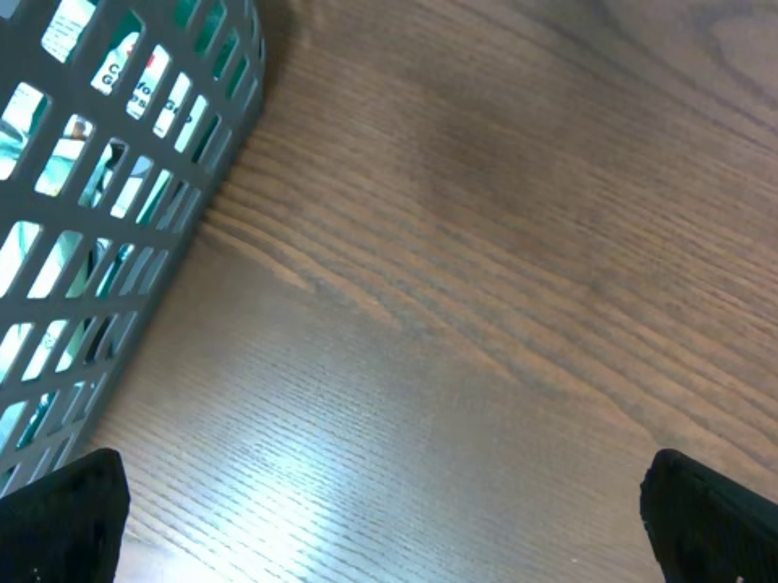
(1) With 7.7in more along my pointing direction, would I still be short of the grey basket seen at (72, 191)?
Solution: No
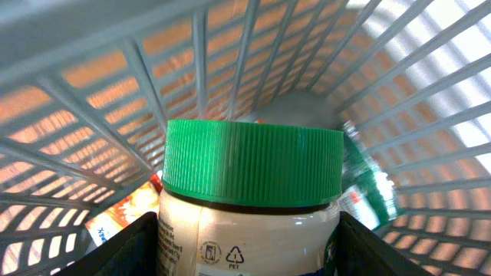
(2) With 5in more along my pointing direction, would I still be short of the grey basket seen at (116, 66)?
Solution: No
